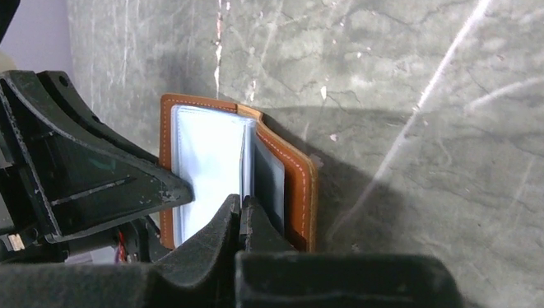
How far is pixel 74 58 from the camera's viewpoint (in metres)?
0.575

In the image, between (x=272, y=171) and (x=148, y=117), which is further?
(x=148, y=117)

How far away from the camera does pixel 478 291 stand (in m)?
0.103

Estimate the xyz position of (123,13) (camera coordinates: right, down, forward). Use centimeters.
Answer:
(-13.8, -13.1, 32.8)

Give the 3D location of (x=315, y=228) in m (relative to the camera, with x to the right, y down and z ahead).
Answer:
(0.018, 0.032, 0.153)

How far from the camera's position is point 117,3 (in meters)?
0.340

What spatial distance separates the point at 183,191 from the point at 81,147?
6.5cm

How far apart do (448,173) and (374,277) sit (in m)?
0.084

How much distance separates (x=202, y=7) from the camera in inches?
8.17

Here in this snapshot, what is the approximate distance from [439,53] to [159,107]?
23.3 centimetres

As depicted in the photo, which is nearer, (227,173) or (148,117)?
(227,173)

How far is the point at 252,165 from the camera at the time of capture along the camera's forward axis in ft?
0.524

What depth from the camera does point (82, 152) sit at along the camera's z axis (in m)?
0.203

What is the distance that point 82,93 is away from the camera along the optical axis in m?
0.552

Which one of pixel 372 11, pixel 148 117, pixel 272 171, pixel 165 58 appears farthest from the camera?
pixel 148 117

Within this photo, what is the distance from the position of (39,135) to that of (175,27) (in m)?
0.110

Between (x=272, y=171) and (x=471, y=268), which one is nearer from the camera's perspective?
(x=471, y=268)

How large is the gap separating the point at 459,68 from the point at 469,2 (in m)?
0.017

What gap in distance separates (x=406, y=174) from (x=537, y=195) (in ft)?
0.115

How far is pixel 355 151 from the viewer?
0.431ft

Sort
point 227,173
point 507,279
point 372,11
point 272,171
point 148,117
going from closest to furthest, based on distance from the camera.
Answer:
point 507,279 < point 372,11 < point 272,171 < point 227,173 < point 148,117

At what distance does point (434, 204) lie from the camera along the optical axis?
11.0 centimetres

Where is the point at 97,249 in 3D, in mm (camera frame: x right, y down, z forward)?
(-211, 116, 419)
